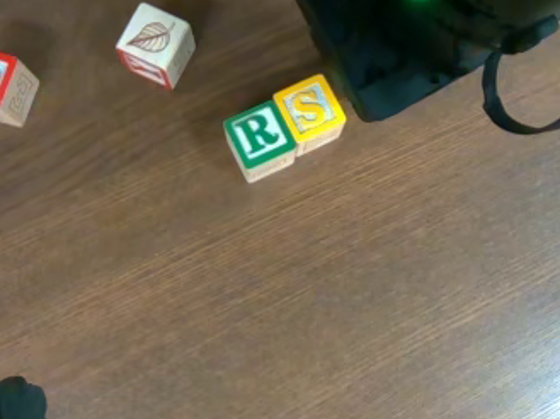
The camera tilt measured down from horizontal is 80 deg.
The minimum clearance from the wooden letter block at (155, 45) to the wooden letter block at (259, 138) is 44 millimeters.
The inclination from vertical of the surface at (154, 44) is 89 deg.
